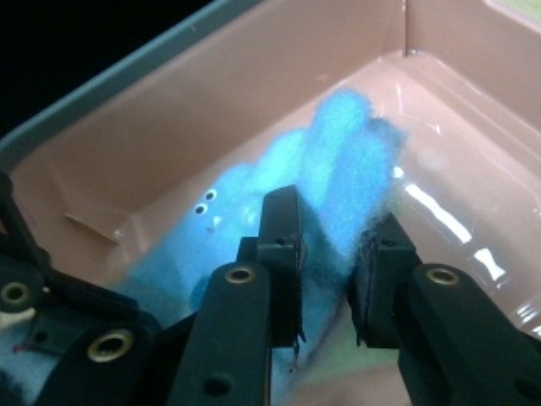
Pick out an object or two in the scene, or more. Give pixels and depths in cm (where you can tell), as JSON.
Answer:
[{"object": "glove", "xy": [264, 195]}, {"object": "bin", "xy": [474, 151], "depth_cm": 19.3}]

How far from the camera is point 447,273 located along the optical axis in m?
0.072

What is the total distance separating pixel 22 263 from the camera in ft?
0.266

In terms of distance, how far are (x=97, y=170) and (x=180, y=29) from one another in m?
0.091

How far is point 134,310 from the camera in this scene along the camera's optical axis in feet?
0.293

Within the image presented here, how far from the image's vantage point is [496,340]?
0.053 meters

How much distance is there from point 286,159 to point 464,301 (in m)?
0.067

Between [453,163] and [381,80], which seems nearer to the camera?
[453,163]

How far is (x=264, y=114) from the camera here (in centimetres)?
23.6

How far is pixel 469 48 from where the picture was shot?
199 millimetres

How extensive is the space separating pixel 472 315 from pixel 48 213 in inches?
8.34

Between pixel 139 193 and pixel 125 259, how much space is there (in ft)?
0.138

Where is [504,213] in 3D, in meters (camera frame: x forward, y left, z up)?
(0.174, -0.114, -0.005)

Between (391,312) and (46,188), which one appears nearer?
(391,312)

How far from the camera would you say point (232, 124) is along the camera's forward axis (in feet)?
0.758

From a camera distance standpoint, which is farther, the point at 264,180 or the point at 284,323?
the point at 264,180

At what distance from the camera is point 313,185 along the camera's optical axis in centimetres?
9.5

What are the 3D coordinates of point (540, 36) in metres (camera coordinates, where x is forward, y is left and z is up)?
(0.158, -0.120, 0.074)
